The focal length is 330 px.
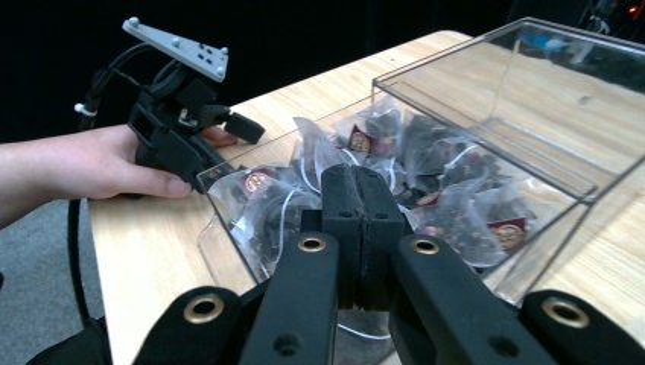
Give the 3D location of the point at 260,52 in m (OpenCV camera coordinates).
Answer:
(-0.202, -0.440, 1.105)

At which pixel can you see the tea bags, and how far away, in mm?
(425, 183), 209 mm

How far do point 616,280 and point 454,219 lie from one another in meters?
0.172

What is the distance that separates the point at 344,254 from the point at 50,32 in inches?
40.65

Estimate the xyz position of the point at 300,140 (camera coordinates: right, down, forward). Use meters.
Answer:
(-0.014, -0.028, 0.217)

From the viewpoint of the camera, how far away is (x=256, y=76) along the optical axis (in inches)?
44.99

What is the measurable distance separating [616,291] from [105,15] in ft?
3.540

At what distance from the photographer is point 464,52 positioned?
28.7cm

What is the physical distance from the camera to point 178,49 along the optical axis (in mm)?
244

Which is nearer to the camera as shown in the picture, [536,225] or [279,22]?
[536,225]

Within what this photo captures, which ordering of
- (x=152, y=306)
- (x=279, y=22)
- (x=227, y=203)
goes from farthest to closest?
(x=279, y=22) → (x=152, y=306) → (x=227, y=203)

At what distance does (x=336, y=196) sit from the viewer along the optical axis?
0.094 m

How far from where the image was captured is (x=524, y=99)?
0.345 metres

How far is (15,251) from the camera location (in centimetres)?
102.5

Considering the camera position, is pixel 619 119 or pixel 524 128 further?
pixel 524 128

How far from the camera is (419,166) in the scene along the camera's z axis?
8.01 inches

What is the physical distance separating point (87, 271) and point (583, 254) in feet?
3.796

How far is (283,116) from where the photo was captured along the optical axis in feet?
1.378
